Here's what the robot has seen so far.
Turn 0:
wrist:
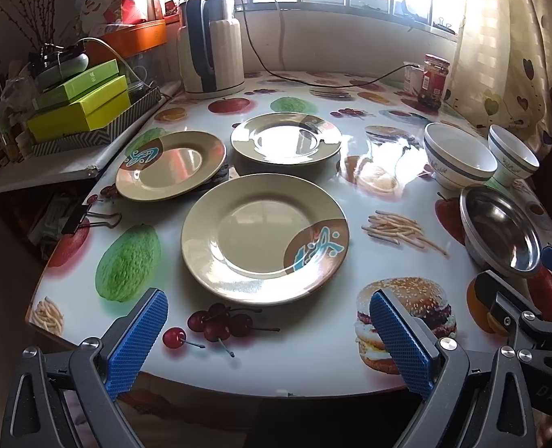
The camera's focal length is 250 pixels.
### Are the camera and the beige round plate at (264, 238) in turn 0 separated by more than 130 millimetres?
yes

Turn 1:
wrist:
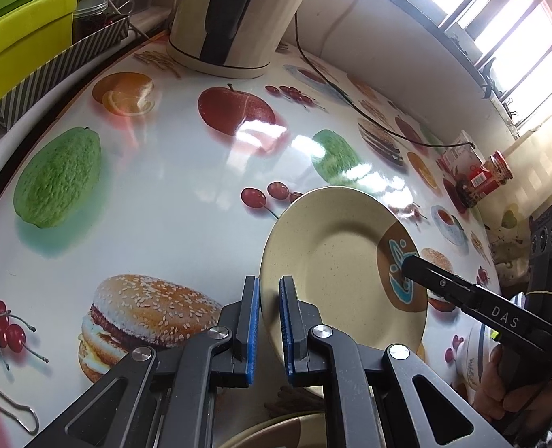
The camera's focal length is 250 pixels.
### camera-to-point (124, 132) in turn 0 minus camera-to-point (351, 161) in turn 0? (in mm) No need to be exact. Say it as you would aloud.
one hundred four millimetres

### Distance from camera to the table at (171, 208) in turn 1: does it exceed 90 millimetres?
yes

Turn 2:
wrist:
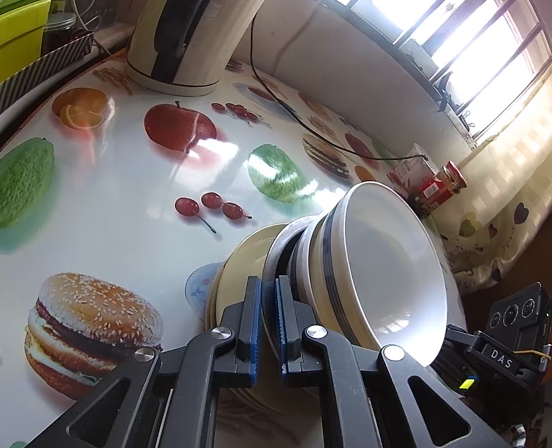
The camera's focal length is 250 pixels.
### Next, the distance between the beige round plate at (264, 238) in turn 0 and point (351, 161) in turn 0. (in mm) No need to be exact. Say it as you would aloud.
one hundred sixty-seven millimetres

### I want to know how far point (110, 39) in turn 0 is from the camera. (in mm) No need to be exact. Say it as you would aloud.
three hundred seventy-two millimetres

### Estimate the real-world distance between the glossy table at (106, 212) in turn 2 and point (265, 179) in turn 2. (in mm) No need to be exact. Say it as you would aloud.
one hundred sixty-five millimetres

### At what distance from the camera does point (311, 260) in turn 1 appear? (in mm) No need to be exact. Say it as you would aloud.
one hundred forty-seven millimetres

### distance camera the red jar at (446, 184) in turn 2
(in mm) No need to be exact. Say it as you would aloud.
four hundred eight millimetres

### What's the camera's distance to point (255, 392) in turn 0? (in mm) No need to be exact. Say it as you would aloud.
one hundred thirty-eight millimetres

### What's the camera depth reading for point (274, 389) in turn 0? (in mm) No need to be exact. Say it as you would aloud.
one hundred thirty-nine millimetres

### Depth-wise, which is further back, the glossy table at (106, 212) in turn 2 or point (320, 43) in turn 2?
point (320, 43) in turn 2

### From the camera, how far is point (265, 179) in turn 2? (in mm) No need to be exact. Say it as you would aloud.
two hundred sixty-six millimetres

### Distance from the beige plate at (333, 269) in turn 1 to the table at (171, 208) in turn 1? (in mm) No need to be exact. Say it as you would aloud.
one hundred fourteen millimetres

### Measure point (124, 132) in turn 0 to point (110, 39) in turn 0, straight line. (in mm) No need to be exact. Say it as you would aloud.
two hundred eighty millimetres

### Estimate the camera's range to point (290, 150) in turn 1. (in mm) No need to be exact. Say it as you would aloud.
two hundred thirty-six millimetres

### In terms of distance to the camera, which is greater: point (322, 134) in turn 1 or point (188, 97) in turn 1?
point (322, 134) in turn 1

